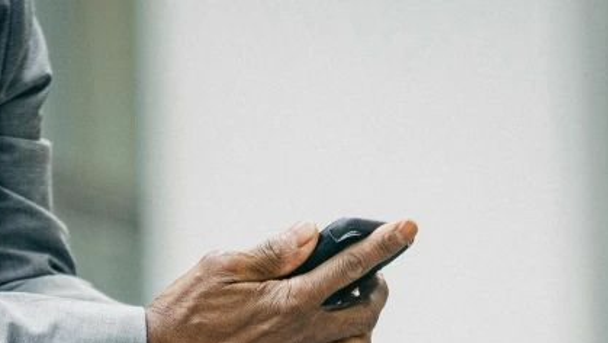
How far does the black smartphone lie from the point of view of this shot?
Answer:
1.24 m
